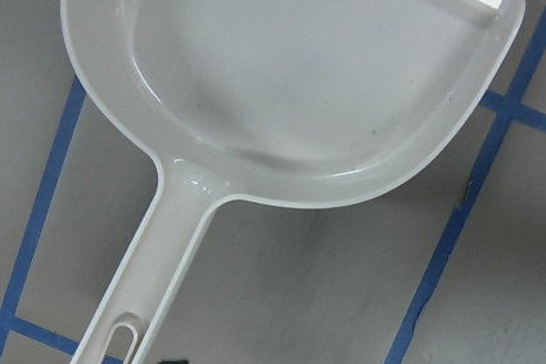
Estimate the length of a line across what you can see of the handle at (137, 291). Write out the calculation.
Actual size ~ 3.0 cm
Opposite edges: (111, 280), (169, 305)
Apparent size = sqrt((169 - 111)**2 + (305 - 280)**2) = 63 px
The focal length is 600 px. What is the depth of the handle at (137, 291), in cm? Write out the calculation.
Distance = focal length * actual size / apparent size = 600 * 3.0 / 63 = 28.6 cm
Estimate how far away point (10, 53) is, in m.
0.35
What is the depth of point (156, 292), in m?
0.30
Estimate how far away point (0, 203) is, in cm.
36.7
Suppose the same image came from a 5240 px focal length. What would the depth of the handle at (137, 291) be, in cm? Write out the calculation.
Distance = focal length * actual size / apparent size = 5240 * 3.0 / 63 = 249.5 cm
